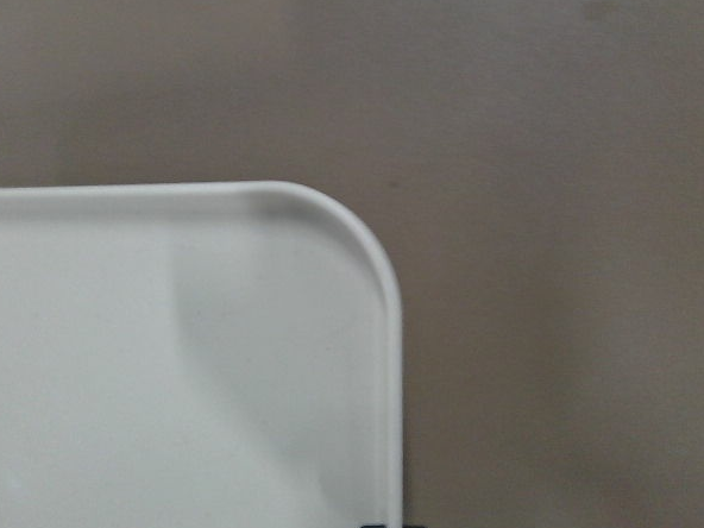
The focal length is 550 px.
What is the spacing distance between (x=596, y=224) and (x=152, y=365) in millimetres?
185

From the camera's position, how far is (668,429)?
0.23 metres

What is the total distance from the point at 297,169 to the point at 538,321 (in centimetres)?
13.0

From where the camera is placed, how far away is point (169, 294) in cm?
19.2

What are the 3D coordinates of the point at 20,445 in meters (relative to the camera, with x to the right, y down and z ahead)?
(-0.119, 0.065, 0.197)

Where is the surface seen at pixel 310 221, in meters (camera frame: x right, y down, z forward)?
(-0.014, -0.015, 0.190)

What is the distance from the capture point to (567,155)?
0.764ft

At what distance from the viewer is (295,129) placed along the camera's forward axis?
260 millimetres

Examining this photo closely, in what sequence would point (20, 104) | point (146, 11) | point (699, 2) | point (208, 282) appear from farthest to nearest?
point (20, 104), point (146, 11), point (699, 2), point (208, 282)

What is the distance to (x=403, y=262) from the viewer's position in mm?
255

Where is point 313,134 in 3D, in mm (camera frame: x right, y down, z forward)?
(-18, -61, 259)

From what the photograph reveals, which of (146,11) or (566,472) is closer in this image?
(566,472)

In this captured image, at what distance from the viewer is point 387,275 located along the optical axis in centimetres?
20.4

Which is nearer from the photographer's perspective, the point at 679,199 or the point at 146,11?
the point at 679,199

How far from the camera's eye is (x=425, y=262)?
9.95 inches

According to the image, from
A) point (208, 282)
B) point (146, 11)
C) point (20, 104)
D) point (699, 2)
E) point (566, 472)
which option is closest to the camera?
point (208, 282)

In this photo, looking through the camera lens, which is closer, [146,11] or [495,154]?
[495,154]

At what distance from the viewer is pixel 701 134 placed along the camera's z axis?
220 millimetres

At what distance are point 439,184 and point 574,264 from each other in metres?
0.07

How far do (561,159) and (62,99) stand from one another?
25.3 cm

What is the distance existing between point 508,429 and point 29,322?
203 millimetres

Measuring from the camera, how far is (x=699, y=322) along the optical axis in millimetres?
228

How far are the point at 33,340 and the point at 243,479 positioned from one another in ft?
0.29
